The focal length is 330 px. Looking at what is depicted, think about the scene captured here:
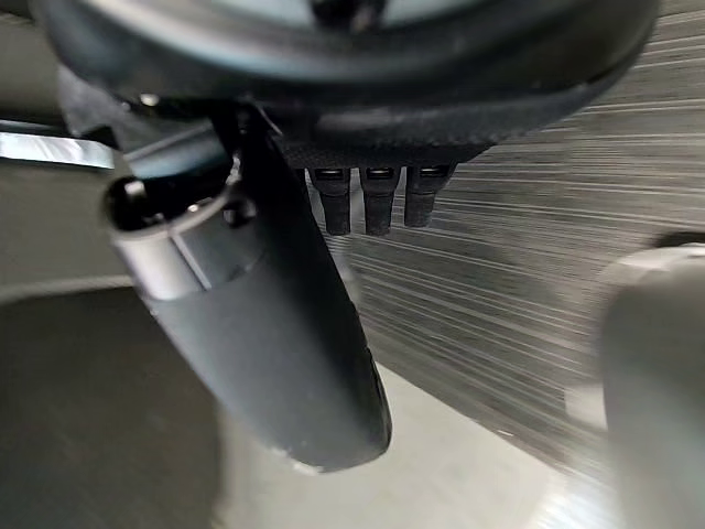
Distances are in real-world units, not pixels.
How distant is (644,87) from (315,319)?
1.983 ft

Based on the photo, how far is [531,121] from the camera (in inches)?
2.41

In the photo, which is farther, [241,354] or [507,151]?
[507,151]

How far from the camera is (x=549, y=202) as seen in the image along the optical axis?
0.54m

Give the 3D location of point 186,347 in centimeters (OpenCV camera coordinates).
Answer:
(-3.2, 1.4, 6.1)

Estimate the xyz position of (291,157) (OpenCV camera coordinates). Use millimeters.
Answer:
(-16, -26, 76)

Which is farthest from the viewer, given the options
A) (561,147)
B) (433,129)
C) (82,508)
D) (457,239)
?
(457,239)

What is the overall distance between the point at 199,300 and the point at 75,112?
0.04m

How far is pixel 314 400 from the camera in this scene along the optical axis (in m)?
0.07

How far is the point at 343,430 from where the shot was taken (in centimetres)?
7.5

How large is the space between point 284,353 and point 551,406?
689 mm

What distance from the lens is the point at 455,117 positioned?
2.20 inches

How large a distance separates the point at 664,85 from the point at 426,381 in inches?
26.11

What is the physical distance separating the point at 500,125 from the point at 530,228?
1.892 ft

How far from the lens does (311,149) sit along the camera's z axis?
71 millimetres

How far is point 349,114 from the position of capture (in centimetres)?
5.3

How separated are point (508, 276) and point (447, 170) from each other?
0.56 m

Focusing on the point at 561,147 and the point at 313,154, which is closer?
the point at 313,154

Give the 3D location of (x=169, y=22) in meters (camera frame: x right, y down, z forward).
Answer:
(-0.024, -0.031, 0.041)

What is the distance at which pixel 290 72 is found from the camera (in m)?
0.04

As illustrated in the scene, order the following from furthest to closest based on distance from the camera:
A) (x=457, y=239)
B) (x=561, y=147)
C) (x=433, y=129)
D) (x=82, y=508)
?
1. (x=457, y=239)
2. (x=561, y=147)
3. (x=82, y=508)
4. (x=433, y=129)

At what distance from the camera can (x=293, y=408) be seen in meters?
0.07
